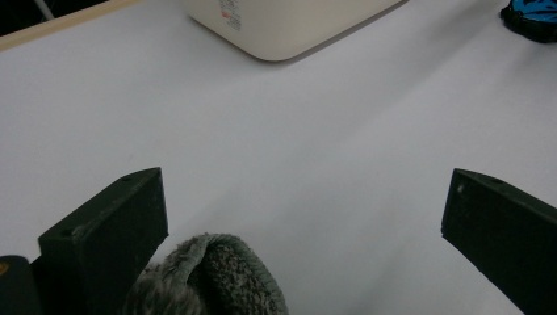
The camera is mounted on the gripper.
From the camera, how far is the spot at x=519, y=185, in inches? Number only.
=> 6.7
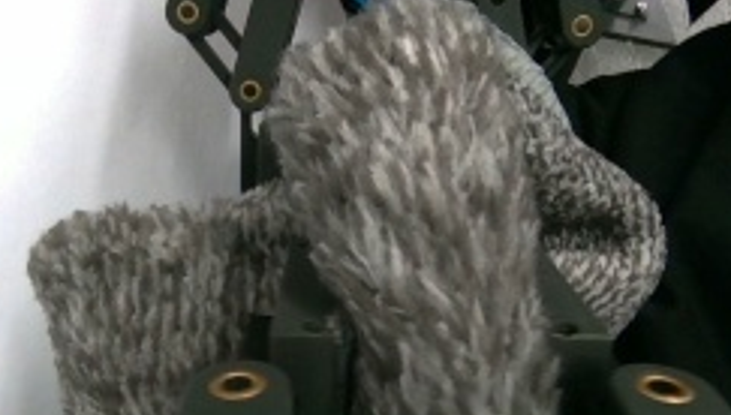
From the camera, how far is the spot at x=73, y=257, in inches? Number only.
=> 4.1
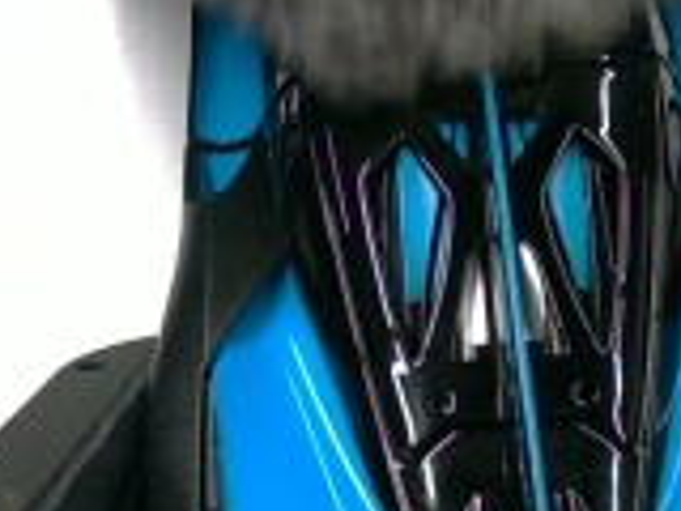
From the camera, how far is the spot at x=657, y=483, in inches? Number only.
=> 2.6
